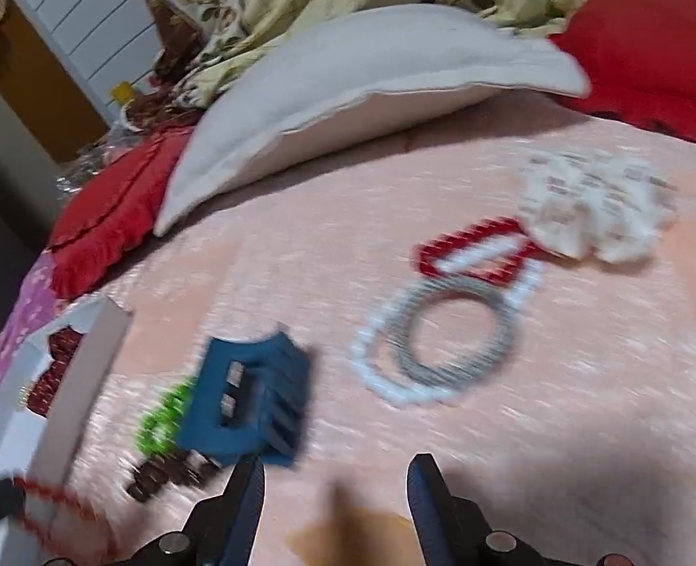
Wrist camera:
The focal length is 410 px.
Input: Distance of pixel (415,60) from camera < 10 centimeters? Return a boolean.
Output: false
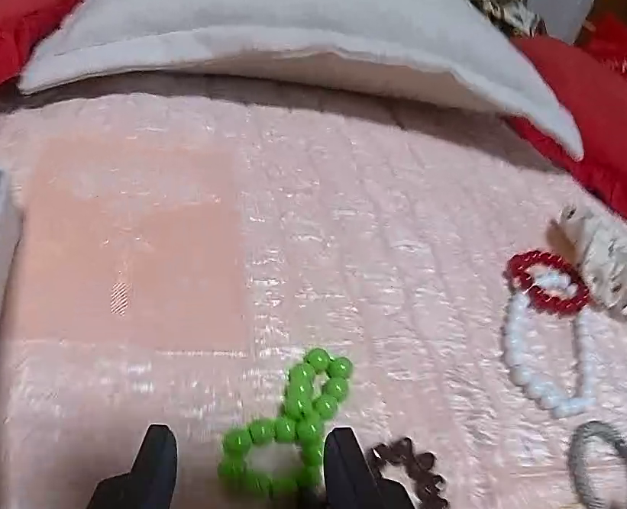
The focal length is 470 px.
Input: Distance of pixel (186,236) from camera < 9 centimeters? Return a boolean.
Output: false
